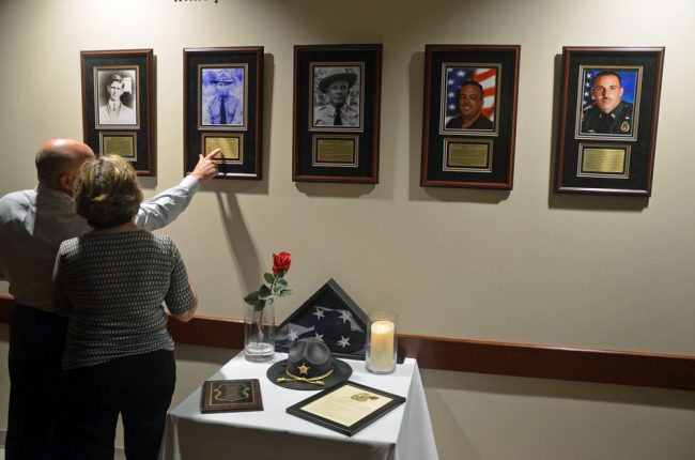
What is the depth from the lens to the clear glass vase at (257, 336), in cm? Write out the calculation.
Opposite edges: (267, 304), (267, 361)
Physical span across the line of sight ≈ 21.0 cm
Apparent span = 361 - 304 = 57 px
Focal length ≈ 560 px
Distance from the camera = focal length · physical span / apparent span = 560 · 21.0 / 57 = 206.3 cm
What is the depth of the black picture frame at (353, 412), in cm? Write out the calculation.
Opposite edges: (286, 412), (405, 398)
Physical span across the line of sight ≈ 35.5 cm
Apparent span = √((405 - 286)² + (412 - 398)²) = 120 px
Distance from the camera = focal length · physical span / apparent span = 560 · 35.5 / 120 = 165.7 cm
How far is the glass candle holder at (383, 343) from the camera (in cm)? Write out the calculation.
Opposite edges: (382, 312), (380, 374)
Physical span across the line of sight ≈ 21.7 cm
Apparent span = √((382 - 380)² + (374 - 312)²) = 62 px
Distance from the camera = focal length · physical span / apparent span = 560 · 21.7 / 62 = 196.0 cm
